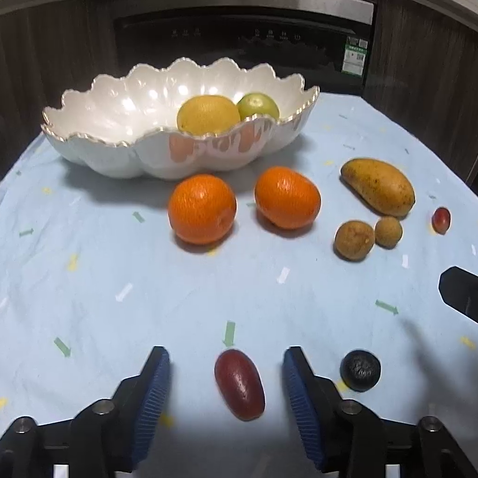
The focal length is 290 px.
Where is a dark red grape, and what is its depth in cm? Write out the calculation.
Position in the image: (238, 389)
Edge pixels: (219, 392), (260, 376)
Size in pixels = √((260 − 219)² + (392 − 376)²) = 44 px
Physical size ≈ 1.9 cm
Depth = focal length × physical size ÷ size in pixels = 290 × 1.9 ÷ 44 = 12.5 cm
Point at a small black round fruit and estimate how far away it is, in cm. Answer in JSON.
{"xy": [360, 371], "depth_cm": 12.3}
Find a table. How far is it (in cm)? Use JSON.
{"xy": [90, 289], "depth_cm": 16.2}
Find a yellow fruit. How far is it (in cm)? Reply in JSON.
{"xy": [207, 115], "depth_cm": 21.9}
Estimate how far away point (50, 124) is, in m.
0.206
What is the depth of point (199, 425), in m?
0.116
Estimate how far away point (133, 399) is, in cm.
8.0
